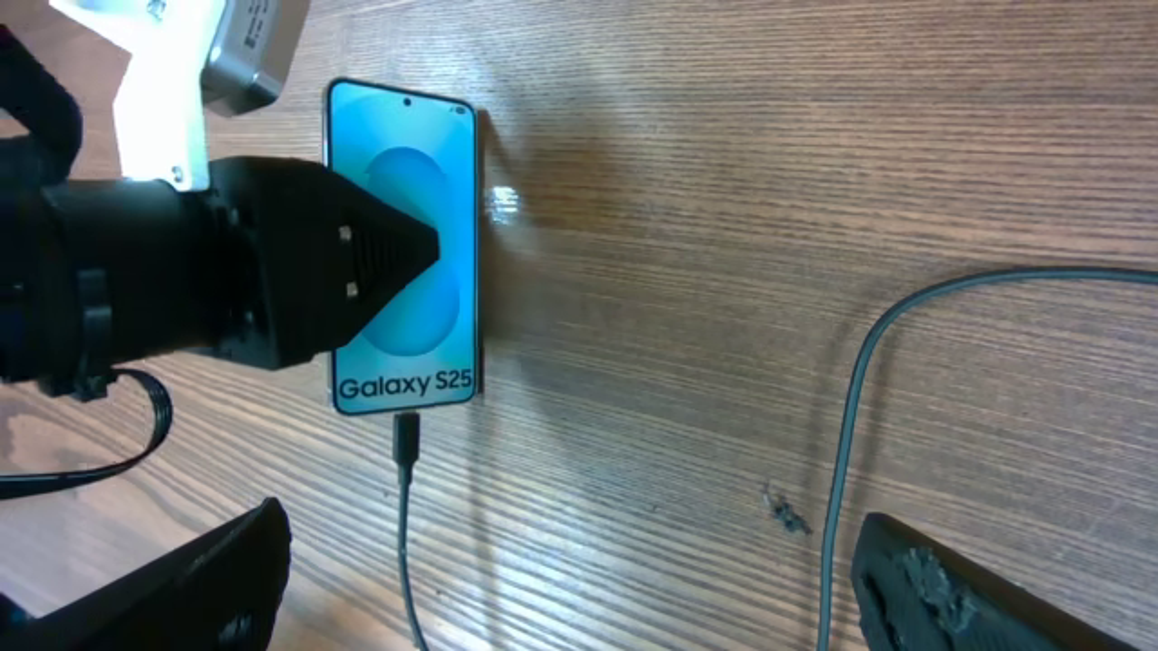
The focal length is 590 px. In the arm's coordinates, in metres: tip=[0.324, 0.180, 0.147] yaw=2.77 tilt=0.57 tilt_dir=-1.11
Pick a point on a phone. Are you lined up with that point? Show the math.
Phone: pixel (400, 132)
Spot straight below the gripper: (740, 391)
Offset right in the picture ≈ -0.141 m
Offset up in the picture ≈ 0.108 m
Picture right, in the arm's axes = (cos(yaw), sin(yaw)) = (cos(2.77), sin(2.77)) = (-0.932, 0.363)
Picture up, in the arm's axes = (-sin(yaw), cos(yaw)) = (-0.363, -0.932)
Move = offset right × picture right + offset up × picture up = -0.141 × (-0.932, 0.363) + 0.108 × (-0.363, -0.932) = (0.092, -0.152) m
Target = tip + move = (0.324, 0.180) + (0.092, -0.152) = (0.416, 0.028) m
Length of the move = √(0.092² + (-0.152)²) = 0.178 m
Lined up (within 0.02 m)? 0.178 ≥ 0.02, so no
